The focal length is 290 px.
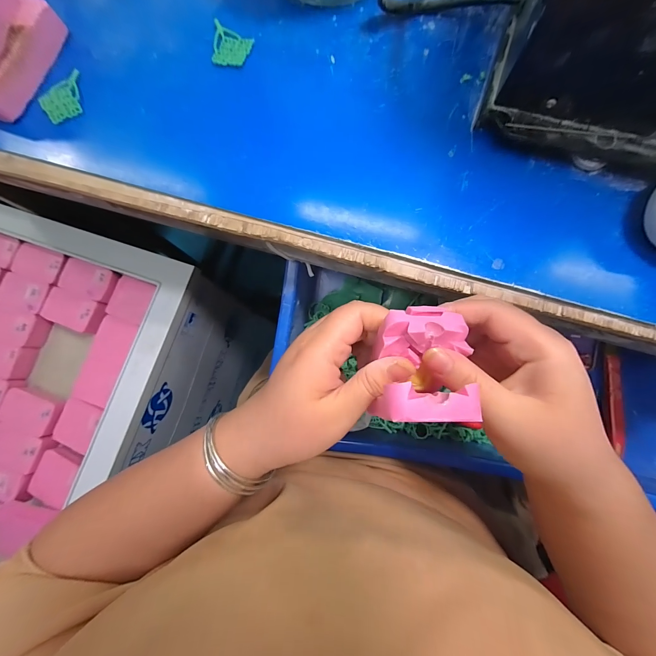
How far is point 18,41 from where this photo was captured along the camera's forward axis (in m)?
0.223

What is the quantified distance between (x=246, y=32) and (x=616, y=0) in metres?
0.241

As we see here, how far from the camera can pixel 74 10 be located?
0.256 metres

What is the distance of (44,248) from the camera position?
408 mm

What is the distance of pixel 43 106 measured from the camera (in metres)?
0.233

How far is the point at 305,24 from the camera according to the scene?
237 millimetres

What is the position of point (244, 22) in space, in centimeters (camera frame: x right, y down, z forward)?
(-6.9, -24.9, 23.9)

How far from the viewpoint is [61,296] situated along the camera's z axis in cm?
40.3

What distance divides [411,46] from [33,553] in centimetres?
45.9

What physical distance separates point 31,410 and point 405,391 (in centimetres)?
48.2

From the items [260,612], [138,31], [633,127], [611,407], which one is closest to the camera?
[260,612]

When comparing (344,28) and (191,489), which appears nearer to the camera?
(191,489)

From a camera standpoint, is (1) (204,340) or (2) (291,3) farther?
(1) (204,340)

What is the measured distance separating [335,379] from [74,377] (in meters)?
0.412

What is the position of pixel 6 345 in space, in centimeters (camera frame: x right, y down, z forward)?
(-43.2, 2.3, 39.3)

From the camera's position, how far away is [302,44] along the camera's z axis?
23.3 centimetres

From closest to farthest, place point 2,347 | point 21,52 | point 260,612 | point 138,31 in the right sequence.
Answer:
point 260,612 < point 21,52 < point 138,31 < point 2,347

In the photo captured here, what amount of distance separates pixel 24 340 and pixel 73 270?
115mm

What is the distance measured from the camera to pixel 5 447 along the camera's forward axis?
370 mm

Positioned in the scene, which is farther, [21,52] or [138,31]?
[138,31]

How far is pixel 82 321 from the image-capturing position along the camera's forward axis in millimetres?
397

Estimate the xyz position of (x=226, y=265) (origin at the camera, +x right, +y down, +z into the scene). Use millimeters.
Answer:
(-337, -207, 968)

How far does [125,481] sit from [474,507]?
0.980 ft
